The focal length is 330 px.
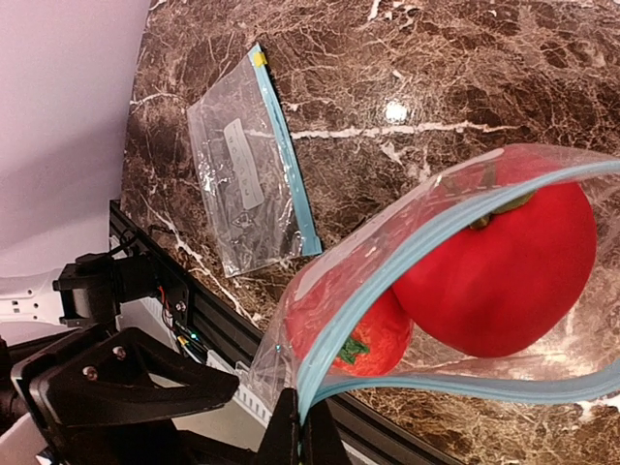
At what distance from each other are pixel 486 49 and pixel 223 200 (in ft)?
0.901

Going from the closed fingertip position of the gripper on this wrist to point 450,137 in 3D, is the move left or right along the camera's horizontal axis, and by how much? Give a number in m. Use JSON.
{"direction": "right", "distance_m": 0.095}

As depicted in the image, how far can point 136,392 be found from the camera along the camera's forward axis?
4.15 inches

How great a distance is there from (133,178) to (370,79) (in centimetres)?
41.6

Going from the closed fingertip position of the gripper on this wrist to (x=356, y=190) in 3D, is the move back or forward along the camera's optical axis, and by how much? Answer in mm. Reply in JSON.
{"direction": "forward", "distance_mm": 147}

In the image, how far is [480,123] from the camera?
177 millimetres

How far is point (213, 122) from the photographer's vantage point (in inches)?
13.09

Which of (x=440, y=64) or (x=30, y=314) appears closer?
(x=440, y=64)

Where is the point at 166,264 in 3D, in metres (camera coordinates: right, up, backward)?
(-0.184, -0.043, -0.426)

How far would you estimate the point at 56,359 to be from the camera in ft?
0.389

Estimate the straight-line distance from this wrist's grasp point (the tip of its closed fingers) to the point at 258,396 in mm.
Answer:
287

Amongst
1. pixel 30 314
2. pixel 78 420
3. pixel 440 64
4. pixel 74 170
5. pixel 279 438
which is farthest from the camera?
pixel 74 170

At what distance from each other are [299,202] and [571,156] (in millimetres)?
203

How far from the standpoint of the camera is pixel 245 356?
352mm

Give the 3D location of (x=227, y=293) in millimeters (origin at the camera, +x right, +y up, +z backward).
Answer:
(-81, -66, -356)

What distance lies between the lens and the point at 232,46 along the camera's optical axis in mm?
302

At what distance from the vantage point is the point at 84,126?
18.43 inches

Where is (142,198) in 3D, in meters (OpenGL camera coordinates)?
(-0.240, 0.053, -0.465)

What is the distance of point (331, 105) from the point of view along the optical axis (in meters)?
0.242

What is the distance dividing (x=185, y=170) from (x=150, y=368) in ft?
0.936

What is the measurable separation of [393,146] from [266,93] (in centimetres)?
12.9

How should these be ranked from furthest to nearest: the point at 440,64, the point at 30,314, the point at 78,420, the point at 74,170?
the point at 74,170 > the point at 30,314 > the point at 440,64 > the point at 78,420

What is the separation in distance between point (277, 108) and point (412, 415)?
28.1 cm

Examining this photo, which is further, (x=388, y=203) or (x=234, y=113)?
(x=234, y=113)

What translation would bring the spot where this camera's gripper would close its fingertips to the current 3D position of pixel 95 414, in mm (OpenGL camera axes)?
(-80, -18, -4)

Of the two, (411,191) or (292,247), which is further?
(292,247)

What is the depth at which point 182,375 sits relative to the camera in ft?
0.414
